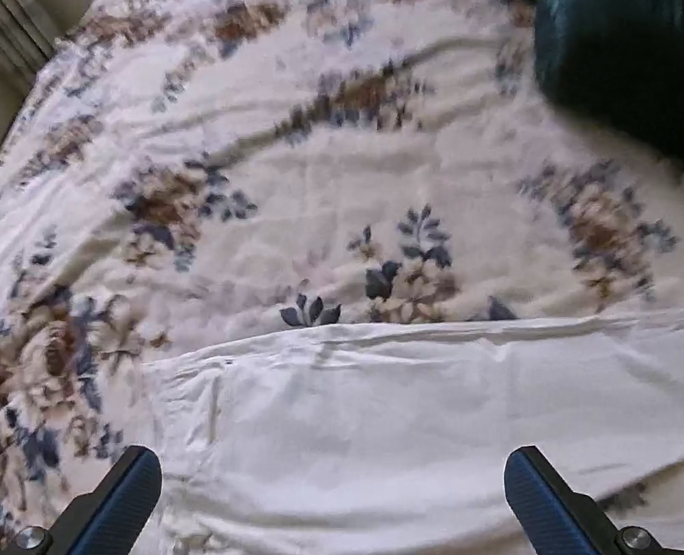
Q1. Quick one: depth of pixel (x=511, y=33) (meters)? Format: JSON
A1. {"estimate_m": 0.465}

Q2. How far is pixel (x=457, y=125) from me, looking through this camera (meters)? Format: JSON
A2. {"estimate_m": 0.412}

Q3. Which lies at a shorter distance from the camera: pixel (x=326, y=168) or pixel (x=590, y=416)? Format: JSON
A3. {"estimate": "pixel (x=590, y=416)"}

Q4. How much distance separates the camera from pixel (x=54, y=448) (meters)? Format: JSON
A4. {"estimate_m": 0.331}

Q5. the depth at pixel (x=540, y=250) (meters)? Format: JSON
A5. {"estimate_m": 0.345}

Q6. i need the depth for pixel (x=549, y=103)
Give it in meters. Format: JSON
A6. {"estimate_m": 0.408}

